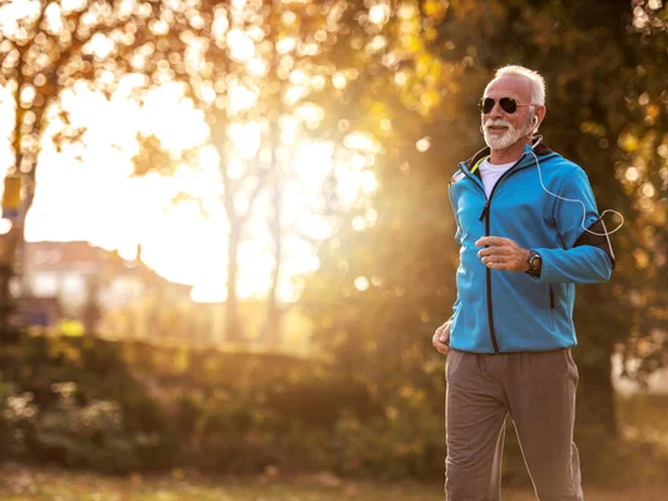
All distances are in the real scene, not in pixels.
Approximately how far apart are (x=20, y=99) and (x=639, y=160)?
25.9ft

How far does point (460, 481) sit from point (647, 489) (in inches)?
334

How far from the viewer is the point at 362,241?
1227 centimetres

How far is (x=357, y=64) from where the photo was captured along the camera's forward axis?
13361 mm

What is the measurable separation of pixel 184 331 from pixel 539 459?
2195 centimetres

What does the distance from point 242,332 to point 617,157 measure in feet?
51.7

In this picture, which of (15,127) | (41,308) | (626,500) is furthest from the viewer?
(41,308)

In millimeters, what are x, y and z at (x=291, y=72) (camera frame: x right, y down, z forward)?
(-845, -3543, 19809)

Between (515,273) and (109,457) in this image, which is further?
(109,457)

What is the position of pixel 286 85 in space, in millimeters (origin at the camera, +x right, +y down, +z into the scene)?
(-966, -3344, 20262)

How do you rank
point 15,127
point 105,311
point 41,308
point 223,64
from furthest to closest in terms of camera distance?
point 105,311 → point 41,308 → point 223,64 → point 15,127

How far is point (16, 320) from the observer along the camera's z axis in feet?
45.8

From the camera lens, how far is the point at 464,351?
4045mm

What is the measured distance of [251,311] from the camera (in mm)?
53450

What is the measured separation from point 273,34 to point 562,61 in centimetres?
659

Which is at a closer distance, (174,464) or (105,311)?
(174,464)

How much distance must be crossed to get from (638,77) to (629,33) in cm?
59

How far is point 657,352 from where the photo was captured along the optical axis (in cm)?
1148

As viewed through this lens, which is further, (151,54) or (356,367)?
(356,367)

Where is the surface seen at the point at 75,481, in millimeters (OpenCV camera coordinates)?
(-2741, 2455, 10590)

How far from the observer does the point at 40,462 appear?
37.5 feet

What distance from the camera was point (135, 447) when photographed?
11.8 metres

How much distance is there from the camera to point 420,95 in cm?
1285
